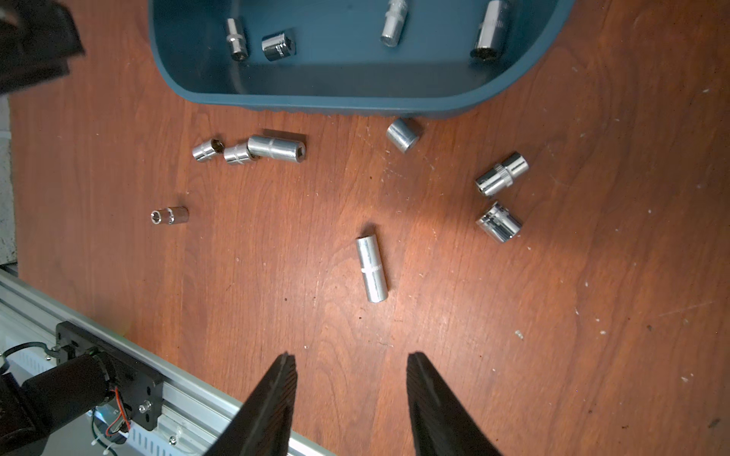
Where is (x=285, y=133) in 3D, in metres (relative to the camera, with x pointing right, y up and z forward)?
(-0.060, 0.074, 0.220)

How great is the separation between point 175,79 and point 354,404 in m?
0.27

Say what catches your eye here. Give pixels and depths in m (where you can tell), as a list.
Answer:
- long socket (371, 269): 0.193 m
- stubby socket (403, 135): 0.176 m
- storage box (335, 100)
- desktop (237, 283): 0.253 m
- lone small socket (169, 216): 0.249 m

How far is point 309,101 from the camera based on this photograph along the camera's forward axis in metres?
0.14

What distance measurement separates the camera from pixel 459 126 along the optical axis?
17.6 cm

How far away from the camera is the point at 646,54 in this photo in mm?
143

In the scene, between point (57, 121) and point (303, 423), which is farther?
point (57, 121)

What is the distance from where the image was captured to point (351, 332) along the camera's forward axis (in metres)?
0.22

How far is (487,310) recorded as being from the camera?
0.602 feet

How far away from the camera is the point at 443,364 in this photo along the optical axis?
0.20 m

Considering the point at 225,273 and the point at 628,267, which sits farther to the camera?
the point at 225,273

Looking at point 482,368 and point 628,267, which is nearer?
point 628,267

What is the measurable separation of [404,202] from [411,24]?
0.376 ft

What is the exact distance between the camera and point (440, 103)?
0.389 ft

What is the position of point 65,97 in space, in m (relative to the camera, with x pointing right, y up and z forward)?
(-0.351, 0.145, 0.308)

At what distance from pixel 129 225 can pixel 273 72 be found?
24.1cm

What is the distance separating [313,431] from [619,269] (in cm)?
27.0

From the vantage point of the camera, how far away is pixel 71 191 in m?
0.32
